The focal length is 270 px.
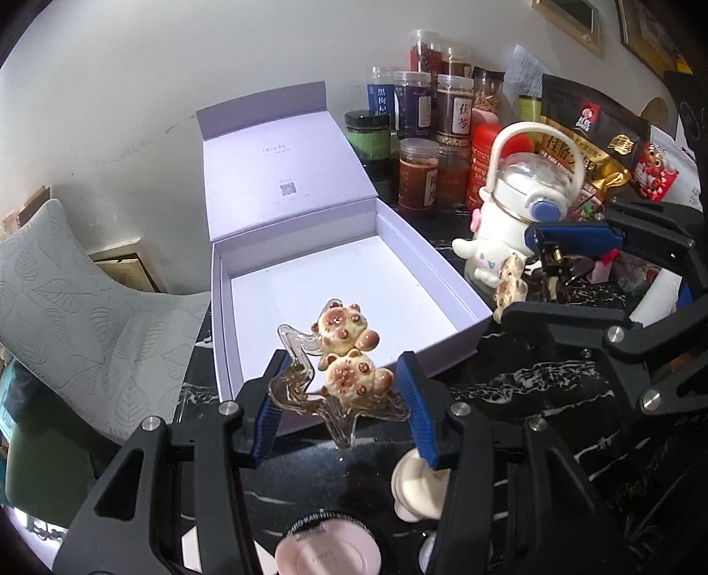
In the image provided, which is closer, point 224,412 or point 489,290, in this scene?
point 224,412

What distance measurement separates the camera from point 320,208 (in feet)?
1.09

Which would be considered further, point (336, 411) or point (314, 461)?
point (314, 461)

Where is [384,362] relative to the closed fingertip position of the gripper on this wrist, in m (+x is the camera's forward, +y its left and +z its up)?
(0.111, -0.035, -0.038)

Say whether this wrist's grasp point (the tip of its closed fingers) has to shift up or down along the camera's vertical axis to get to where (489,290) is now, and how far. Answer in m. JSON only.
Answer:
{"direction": "up", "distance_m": 0.028}

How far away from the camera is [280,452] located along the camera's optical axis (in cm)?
18.6

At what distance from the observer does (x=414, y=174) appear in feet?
1.21

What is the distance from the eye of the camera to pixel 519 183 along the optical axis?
7.18 inches

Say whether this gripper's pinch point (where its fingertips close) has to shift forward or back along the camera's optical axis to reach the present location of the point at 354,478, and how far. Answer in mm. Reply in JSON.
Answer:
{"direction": "forward", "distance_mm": 39}

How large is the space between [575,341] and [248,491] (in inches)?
9.22

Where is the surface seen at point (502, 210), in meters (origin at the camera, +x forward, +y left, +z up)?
(0.207, -0.138, 0.065)

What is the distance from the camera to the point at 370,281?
31.8 cm

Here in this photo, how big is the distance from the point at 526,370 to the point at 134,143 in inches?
33.29

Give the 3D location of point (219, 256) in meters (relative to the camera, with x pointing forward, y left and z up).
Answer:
(0.312, 0.158, 0.033)

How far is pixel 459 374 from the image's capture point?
22.7 cm

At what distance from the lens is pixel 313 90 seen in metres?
0.38

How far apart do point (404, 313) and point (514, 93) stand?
0.51 metres

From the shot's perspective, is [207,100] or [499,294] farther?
[207,100]

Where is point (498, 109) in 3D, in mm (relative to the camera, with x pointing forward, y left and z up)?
(372, -287, 327)

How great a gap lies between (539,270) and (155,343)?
2.620 ft

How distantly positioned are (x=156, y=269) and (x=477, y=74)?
985 millimetres

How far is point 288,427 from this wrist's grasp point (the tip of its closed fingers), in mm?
110

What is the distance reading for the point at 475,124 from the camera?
0.35 metres

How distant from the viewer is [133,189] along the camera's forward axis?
52.9 centimetres

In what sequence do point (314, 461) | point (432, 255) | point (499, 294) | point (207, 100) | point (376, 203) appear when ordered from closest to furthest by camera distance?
point (499, 294)
point (314, 461)
point (432, 255)
point (376, 203)
point (207, 100)

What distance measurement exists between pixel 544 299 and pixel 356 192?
290mm

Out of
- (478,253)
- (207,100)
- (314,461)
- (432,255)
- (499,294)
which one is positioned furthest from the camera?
(207,100)
